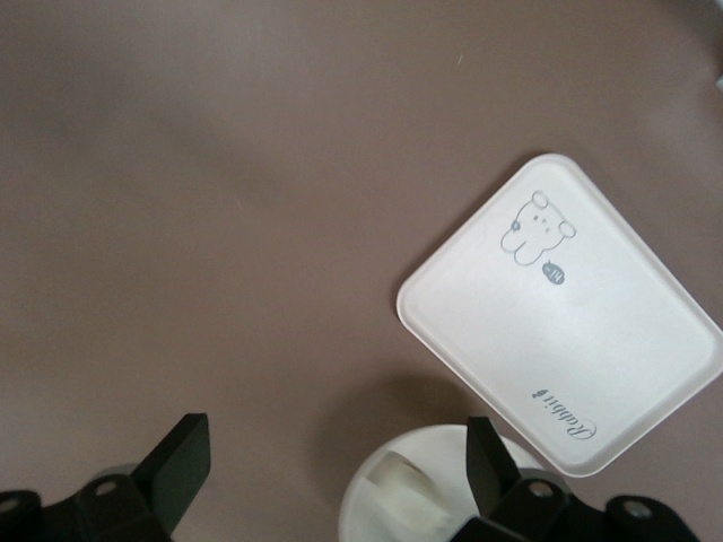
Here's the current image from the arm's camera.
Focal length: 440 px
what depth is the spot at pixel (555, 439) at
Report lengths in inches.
18.8 in.
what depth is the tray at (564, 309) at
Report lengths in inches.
17.4 in.
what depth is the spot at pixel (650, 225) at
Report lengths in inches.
16.8 in.
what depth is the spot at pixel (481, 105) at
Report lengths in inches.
15.8 in.
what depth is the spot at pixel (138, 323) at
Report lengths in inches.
17.5 in.
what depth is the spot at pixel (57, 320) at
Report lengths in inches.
17.4 in.
